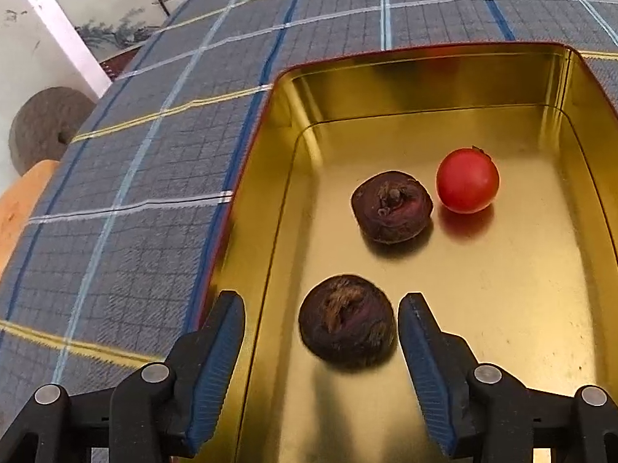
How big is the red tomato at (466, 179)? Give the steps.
True size ≈ 3.1 cm
Edges: (459, 149), (475, 213)
Size in pixels = √((475 − 459)² + (213 − 149)²) = 66 px
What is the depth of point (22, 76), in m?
1.14
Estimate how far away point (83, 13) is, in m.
1.20
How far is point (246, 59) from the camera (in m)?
0.34
